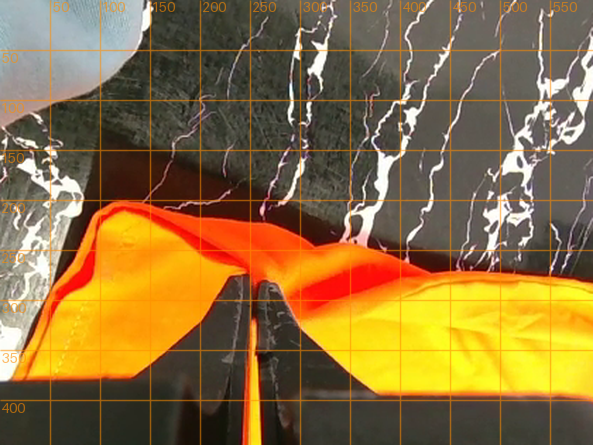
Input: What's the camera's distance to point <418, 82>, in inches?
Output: 11.6 inches.
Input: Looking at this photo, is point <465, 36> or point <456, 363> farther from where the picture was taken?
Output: Point <456, 363>.
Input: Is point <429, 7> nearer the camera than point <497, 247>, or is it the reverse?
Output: Point <429, 7>.
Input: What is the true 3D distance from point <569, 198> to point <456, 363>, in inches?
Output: 5.4 inches.
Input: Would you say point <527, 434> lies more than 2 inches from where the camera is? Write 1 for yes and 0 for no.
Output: 0
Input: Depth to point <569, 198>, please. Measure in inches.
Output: 15.0 inches.
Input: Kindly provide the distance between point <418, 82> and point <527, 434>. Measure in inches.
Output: 11.0 inches.
